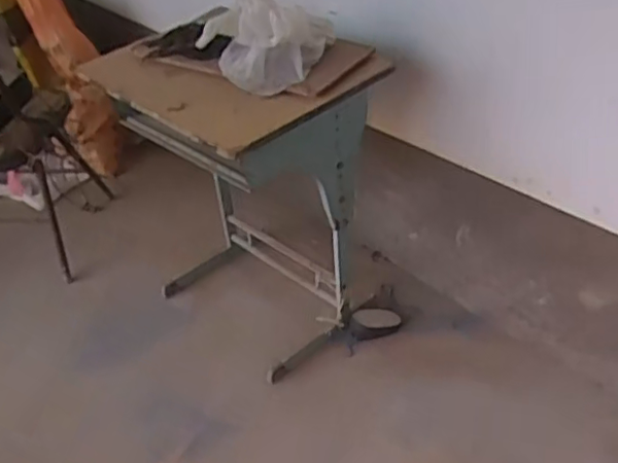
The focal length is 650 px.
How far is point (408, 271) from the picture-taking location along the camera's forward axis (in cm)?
236.2

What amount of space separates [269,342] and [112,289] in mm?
546

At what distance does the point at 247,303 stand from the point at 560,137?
114.5 centimetres

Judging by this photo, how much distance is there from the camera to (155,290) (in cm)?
219.4

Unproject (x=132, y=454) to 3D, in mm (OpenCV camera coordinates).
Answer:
(-440, 556, 1623)

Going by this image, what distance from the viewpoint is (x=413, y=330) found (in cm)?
203.4

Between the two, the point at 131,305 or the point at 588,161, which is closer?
the point at 588,161

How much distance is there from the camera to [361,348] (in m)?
1.939

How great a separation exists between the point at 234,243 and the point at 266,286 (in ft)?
1.024

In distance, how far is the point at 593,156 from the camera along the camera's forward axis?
1.399m

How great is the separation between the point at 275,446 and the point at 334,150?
79.3 cm

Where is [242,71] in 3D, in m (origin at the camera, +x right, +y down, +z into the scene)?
(-0.154, -0.372, 1.512)

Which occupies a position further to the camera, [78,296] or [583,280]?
[78,296]

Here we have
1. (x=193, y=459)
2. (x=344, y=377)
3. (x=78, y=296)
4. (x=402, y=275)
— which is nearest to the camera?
(x=193, y=459)

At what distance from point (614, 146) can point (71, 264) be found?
64.43 inches

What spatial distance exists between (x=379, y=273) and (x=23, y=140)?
1270 mm

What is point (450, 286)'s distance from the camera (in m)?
2.193

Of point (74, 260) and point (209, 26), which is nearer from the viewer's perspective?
point (209, 26)

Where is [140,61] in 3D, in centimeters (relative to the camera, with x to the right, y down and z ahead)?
(-43.4, -43.9, 167.9)

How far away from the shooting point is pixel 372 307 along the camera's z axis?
2.080 meters

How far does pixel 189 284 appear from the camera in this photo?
88.92 inches

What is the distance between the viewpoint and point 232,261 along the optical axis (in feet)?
7.838

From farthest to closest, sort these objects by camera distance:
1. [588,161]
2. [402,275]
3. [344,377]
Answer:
[402,275], [344,377], [588,161]
